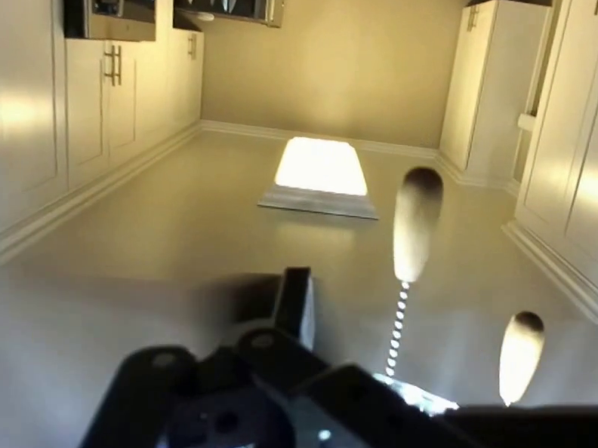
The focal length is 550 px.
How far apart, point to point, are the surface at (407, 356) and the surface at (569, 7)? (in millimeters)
approx. 1634 millimeters
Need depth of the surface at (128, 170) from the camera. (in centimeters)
approx. 256.8 centimeters
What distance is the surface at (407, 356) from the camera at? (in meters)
approx. 1.339 meters
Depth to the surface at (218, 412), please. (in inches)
approx. 4.5 inches
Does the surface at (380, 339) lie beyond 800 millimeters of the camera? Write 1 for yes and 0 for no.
1
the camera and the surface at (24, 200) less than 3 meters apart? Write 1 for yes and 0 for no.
1
